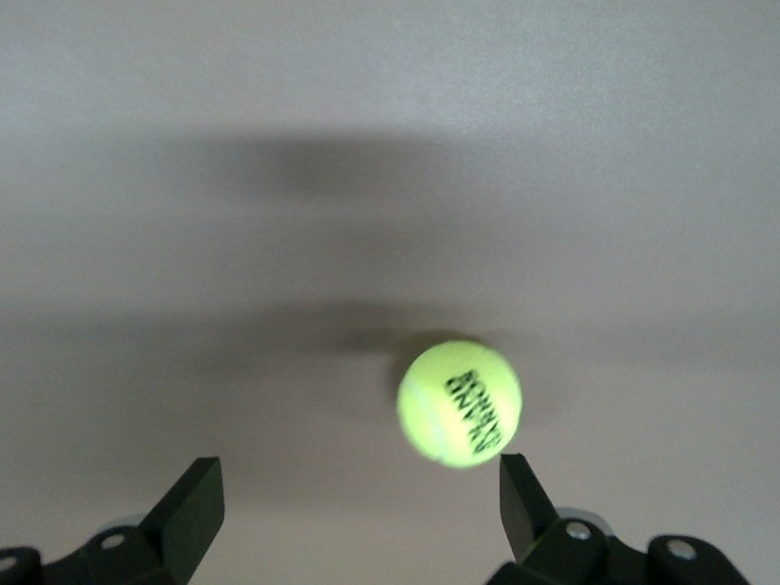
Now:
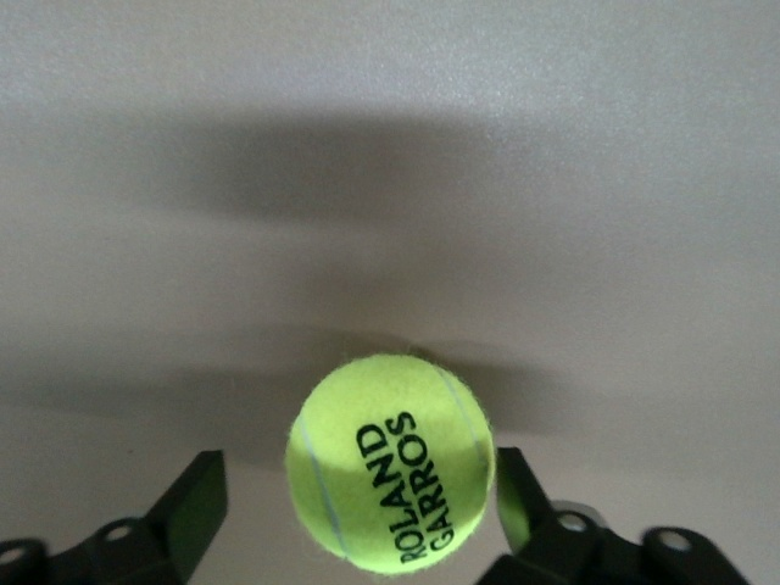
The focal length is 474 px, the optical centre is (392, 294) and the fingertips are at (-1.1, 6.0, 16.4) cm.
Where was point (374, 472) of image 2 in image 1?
[458, 402]
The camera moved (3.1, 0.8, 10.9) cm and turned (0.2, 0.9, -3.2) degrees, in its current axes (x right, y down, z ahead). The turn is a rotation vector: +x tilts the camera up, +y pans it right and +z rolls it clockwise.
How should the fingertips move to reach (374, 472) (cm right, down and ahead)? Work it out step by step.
In image 1: (458, 402)
Lens distortion: small
Without the rotation = (458, 402) rotated by (-0.2, -0.9, 3.2) degrees = (444, 407)
Parallax in x = 444 - 374 = 70 px
Pixels from centre = 444 - 392 = 52 px
Depth = (focal length × move right - pixels from centre × move ahead) / parallax = (474 × 3.1 - 52 × 10.9) / 70 = (1469.4 - 566.8) / 70 = 902.6 / 70 = 12.9 cm
Right of the camera = (x - centre x) × depth / focal length = (374 - 392) × 12.9 / 474 = -0.5 cm
Down from the camera = (y - centre y) × depth / focal length = (472 - 294) × 12.9 / 474 = 4.8 cm
From the fingertips = (right, down, depth) - fingertips = (-0.5, 4.8, 12.9) - (-1.1, 6.0, 16.4) = (0.6, -1.2, -3.5) cm
Would closing now pinch that exact spot? maybe
